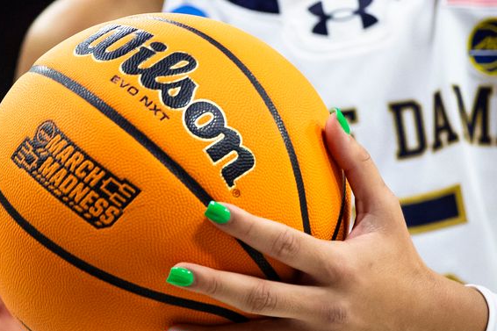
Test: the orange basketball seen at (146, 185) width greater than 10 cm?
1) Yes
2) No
1) Yes
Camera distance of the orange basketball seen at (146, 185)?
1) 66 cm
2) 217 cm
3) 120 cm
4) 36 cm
1) 66 cm
